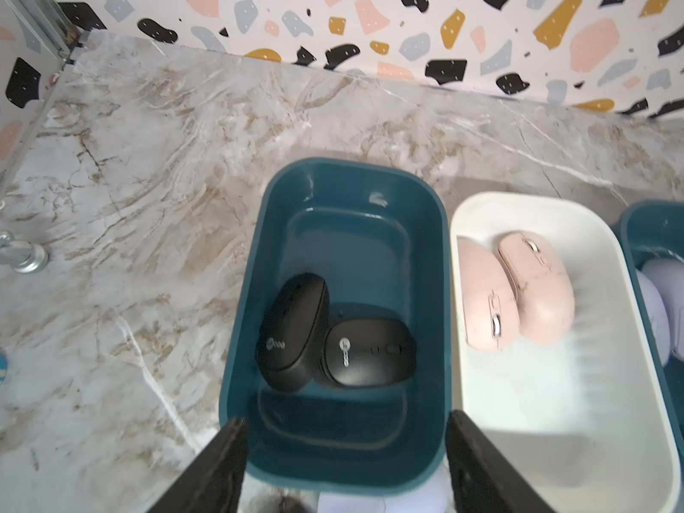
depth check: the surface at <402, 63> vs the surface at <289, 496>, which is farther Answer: The surface at <402, 63>
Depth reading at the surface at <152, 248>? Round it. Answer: 0.29 m
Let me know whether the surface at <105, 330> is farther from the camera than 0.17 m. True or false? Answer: True
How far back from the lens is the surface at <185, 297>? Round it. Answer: 0.28 m
